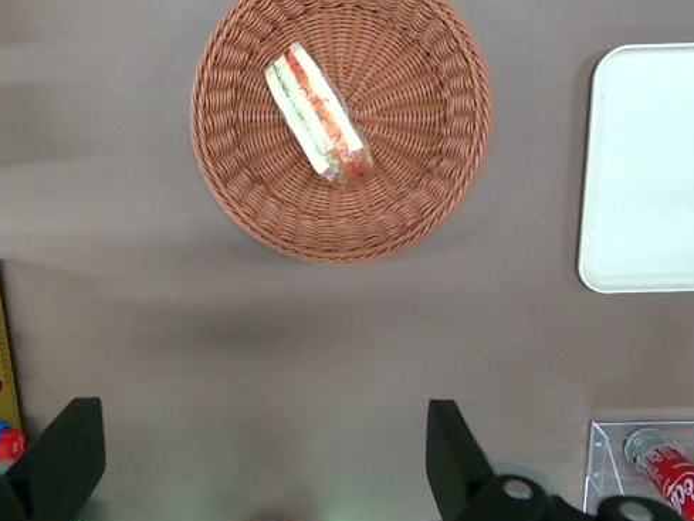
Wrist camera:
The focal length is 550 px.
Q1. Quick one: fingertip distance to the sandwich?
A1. Roughly 362mm.

